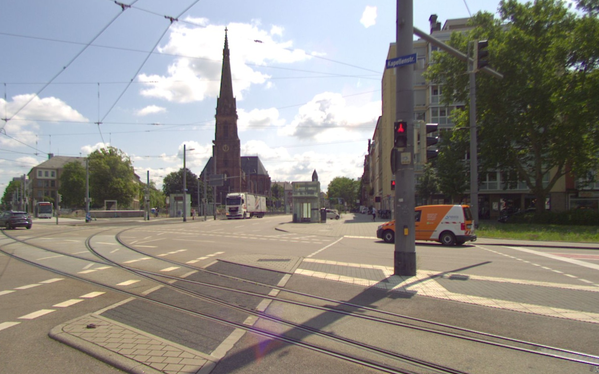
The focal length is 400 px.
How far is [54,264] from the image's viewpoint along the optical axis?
11.5 meters

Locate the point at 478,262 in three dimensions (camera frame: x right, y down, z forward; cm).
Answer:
(535, 222, 1247)

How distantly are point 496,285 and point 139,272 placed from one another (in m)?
8.17

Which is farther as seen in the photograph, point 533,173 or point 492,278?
point 533,173

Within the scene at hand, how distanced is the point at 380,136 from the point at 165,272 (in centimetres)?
6745

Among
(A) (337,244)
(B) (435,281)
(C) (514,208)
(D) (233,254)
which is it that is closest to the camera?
(B) (435,281)

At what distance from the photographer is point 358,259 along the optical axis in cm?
1305

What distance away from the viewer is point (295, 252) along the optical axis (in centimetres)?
1545

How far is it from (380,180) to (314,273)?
67.9 m

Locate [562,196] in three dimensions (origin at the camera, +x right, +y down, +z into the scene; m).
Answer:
(31.55, 1.15, 51.33)

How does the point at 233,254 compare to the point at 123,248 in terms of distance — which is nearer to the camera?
the point at 233,254

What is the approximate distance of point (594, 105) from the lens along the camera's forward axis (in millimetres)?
27913

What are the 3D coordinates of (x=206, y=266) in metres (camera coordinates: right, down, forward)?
(-2.67, 2.20, 11.15)

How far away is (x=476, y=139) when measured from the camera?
45199 millimetres

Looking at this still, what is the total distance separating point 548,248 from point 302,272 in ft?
43.0

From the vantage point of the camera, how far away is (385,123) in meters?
60.0

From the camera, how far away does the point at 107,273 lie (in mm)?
9701

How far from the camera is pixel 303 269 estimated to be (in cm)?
1002

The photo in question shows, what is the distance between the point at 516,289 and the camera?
7598mm

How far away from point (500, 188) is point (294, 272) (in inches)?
1893

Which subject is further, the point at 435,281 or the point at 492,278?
the point at 492,278

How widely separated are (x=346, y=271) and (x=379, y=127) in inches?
2676

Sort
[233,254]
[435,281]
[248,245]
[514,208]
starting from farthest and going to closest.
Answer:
[514,208], [248,245], [233,254], [435,281]
